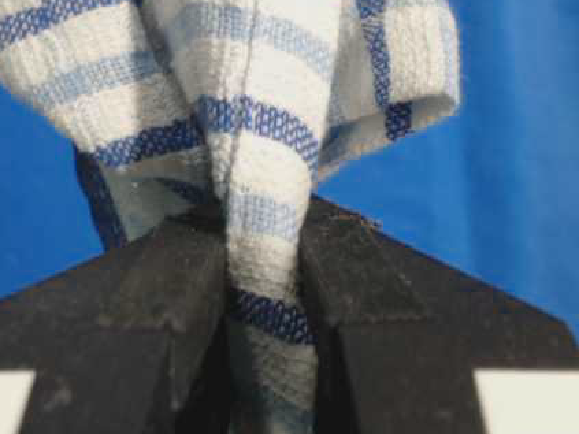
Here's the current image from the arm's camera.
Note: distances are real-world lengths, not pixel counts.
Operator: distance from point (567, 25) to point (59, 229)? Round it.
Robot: about 0.44 m
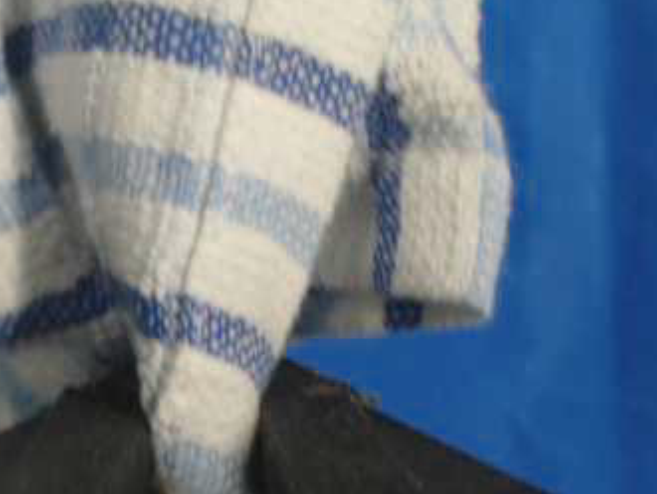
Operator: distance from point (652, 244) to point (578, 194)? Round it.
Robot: about 0.02 m
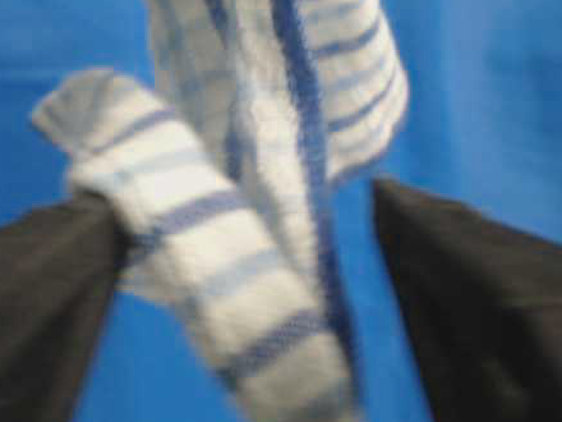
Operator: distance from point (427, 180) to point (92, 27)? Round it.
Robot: about 0.25 m
